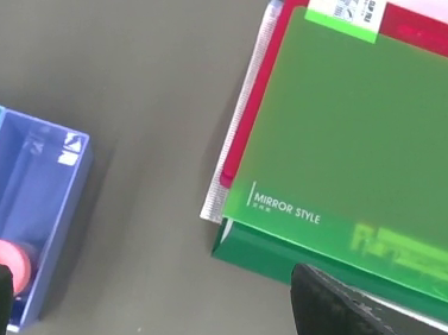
1. Are my fingertips within 0.2 m of the green binder at (391,174)? (Y/N)
N
2. distance left right from fingers to the red folder at (404,25)? A rough figure will do. Tell me briefly.
0.24 m to the right, more or less.
3. The red folder at (404,25): how far in front of the fingers, along the direction the hand points? A rough figure will do. Tell me briefly.
Estimated 0.34 m.
